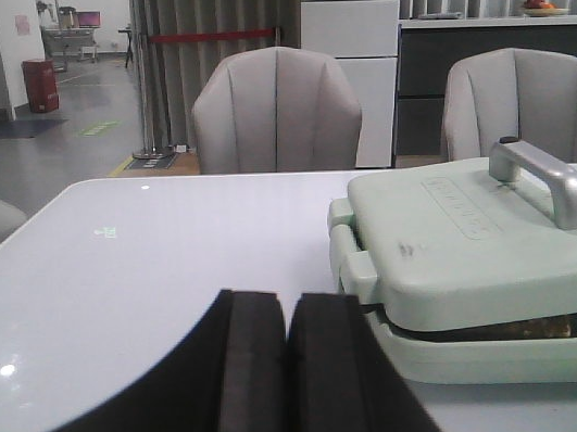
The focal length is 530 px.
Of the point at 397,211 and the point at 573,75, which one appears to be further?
the point at 573,75

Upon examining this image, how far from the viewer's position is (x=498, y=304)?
34.1cm

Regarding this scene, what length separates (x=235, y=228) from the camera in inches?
27.91

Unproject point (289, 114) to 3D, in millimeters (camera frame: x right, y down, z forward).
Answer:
(3, -309, 1615)

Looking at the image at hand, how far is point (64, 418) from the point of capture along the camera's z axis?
0.38 meters

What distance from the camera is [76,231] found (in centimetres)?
71.1

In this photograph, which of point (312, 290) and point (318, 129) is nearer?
point (312, 290)

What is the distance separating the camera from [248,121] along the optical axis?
1.61 m

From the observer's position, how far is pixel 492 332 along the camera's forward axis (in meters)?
0.36

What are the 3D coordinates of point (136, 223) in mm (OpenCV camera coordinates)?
(-209, 10, 735)

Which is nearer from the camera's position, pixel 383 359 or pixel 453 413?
pixel 383 359

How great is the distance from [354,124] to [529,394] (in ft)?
3.88

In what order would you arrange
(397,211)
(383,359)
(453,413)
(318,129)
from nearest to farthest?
(383,359) → (453,413) → (397,211) → (318,129)

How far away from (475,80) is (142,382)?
1403 mm

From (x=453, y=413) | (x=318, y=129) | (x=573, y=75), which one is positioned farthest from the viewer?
(x=318, y=129)

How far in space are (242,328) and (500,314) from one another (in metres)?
0.29

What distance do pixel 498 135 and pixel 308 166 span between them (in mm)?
548

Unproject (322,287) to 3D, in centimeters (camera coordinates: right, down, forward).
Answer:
(3.5, 7.4, 55.2)

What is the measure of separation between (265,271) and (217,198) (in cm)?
26.9

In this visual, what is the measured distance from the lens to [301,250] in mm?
638

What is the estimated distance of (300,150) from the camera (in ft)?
5.33

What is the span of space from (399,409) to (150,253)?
1.948 feet

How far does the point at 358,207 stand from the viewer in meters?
0.49
